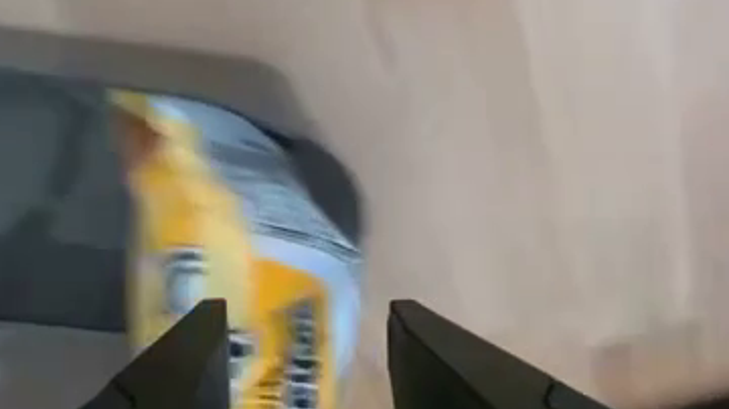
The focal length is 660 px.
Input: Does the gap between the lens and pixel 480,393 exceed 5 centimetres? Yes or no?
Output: yes
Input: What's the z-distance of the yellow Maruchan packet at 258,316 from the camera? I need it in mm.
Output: Its depth is about 149 millimetres.
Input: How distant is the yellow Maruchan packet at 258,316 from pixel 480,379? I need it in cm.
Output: About 7.9 centimetres.
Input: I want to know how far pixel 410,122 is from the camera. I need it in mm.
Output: It's 244 millimetres away.
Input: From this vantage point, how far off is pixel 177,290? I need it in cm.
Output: Looks like 14.6 centimetres.
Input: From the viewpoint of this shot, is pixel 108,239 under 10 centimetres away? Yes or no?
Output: no
